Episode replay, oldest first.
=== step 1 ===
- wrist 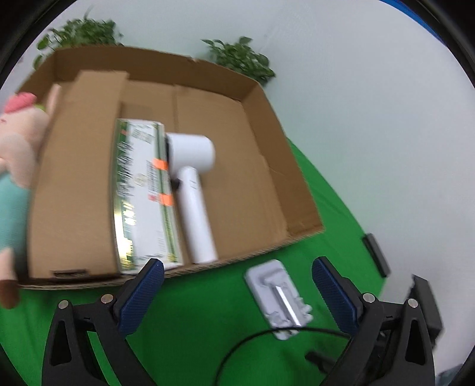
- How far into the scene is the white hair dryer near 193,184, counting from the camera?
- 0.213 metres
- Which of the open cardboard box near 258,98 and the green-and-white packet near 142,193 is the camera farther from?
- The open cardboard box
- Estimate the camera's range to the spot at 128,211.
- 0.157 metres
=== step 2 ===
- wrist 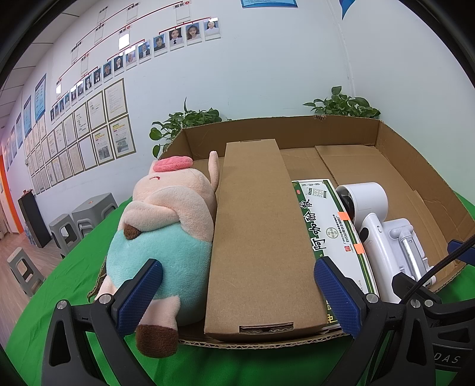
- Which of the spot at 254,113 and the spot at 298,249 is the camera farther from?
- The spot at 254,113
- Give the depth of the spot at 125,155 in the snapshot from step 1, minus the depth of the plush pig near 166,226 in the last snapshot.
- 0.039 metres
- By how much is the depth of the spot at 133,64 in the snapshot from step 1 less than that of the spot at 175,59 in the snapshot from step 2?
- 0.622 metres
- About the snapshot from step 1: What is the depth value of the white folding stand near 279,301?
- 0.203 metres
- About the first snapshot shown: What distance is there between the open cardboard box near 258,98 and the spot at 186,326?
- 0.433 metres
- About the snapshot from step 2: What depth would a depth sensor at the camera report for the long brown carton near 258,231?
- 0.147 metres
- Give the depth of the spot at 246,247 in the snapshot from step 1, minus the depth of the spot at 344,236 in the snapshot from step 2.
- 0.098 metres
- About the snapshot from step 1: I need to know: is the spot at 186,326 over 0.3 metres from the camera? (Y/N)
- N
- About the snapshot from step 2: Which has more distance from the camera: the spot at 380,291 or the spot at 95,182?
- The spot at 95,182
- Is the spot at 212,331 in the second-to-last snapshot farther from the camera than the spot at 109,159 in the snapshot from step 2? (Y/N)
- N
